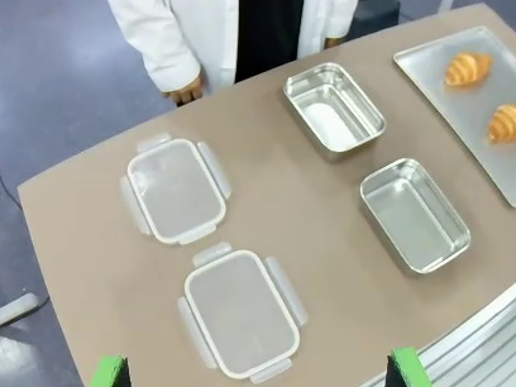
Operator: Physically speaking, which is wider, the croissant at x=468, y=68 or the container at x=342, y=122?
Robot: container
Operator: The croissant stays put; if you carried the container at x=342, y=122 there, would you move it right or left across the image?
Robot: right
